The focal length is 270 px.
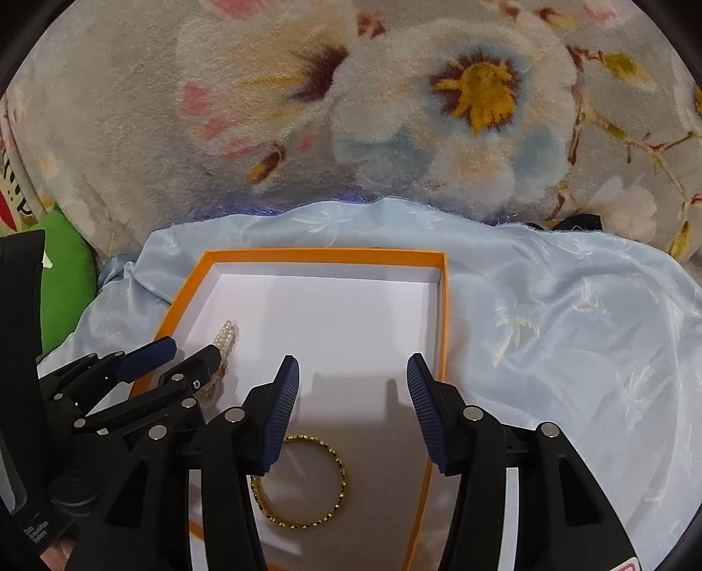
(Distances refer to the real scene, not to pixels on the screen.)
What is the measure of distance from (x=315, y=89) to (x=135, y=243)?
34.2 centimetres

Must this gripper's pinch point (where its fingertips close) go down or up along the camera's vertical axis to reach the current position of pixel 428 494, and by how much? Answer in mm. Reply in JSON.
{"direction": "down", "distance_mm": 50}

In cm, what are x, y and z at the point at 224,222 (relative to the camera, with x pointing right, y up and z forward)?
(-12.3, 6.9, 23.3)

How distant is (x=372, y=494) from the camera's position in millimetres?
115

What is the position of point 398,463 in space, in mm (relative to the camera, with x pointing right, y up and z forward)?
(25, -90, 124)

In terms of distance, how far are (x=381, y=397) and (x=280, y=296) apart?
4.38 inches

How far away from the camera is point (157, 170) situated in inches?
8.92

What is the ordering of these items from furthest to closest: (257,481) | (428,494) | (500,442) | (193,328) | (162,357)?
(193,328), (162,357), (257,481), (428,494), (500,442)

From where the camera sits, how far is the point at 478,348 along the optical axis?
157mm

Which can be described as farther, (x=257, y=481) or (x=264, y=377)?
(x=264, y=377)

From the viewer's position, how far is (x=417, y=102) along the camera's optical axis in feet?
0.530

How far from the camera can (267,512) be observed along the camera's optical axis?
0.113 meters

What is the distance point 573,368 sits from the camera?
0.131 meters

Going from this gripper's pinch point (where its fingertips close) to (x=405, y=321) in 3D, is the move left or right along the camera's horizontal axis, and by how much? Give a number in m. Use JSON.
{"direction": "right", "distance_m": 0.034}

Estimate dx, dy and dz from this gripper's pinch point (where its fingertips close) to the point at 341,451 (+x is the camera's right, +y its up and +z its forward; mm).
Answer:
(-8, -50, 4)

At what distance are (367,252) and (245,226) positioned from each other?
0.398 ft

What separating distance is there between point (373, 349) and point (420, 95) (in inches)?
7.33

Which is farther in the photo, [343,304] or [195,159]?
[195,159]

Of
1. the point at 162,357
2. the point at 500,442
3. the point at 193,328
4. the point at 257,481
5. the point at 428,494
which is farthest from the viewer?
the point at 193,328

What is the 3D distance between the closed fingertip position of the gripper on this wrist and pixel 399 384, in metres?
0.039

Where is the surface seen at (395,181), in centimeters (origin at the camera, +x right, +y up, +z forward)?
(3.9, 10.2, 22.7)

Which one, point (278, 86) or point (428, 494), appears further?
point (278, 86)

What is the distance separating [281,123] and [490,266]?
202 millimetres

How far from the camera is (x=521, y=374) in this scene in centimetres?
13.9

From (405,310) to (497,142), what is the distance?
158mm

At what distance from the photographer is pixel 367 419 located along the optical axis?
14.4 centimetres

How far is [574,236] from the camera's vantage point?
0.679 feet
